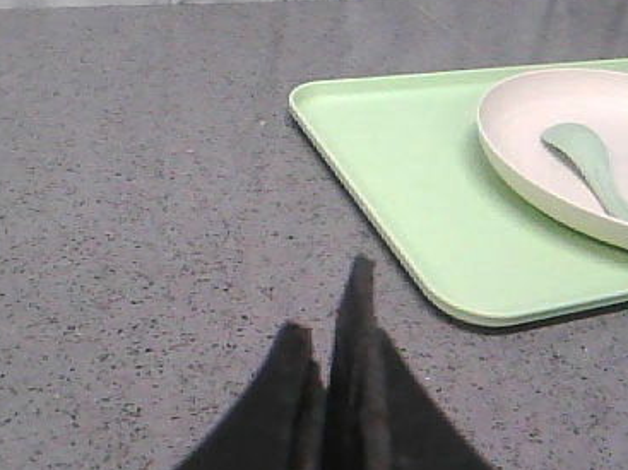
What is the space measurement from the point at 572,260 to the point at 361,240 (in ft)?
0.384

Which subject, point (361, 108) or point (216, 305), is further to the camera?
point (361, 108)

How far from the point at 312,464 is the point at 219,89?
0.537m

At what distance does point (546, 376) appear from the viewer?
39.1cm

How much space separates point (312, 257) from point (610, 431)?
17.1cm

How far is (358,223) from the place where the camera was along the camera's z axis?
48.2cm

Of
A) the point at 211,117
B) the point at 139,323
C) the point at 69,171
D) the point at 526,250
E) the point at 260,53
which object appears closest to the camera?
the point at 139,323

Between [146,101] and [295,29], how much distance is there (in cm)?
19.1

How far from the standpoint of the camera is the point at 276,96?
60.9 centimetres

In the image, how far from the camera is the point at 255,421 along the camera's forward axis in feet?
0.306

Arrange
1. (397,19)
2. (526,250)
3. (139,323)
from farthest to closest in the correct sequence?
(397,19)
(526,250)
(139,323)

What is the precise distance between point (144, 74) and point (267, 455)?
0.566 m

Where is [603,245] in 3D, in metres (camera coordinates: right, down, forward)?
(0.166, 0.006, 0.478)

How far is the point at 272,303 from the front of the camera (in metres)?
0.416

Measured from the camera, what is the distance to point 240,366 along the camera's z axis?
380 mm

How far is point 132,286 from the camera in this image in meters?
0.418

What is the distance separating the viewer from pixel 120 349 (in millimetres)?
382

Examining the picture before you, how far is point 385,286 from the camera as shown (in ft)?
1.431

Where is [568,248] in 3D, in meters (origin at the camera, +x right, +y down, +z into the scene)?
(0.145, 0.008, 0.473)

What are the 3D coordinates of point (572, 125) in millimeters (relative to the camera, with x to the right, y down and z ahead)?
(176, -74, 563)

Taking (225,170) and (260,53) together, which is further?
(260,53)
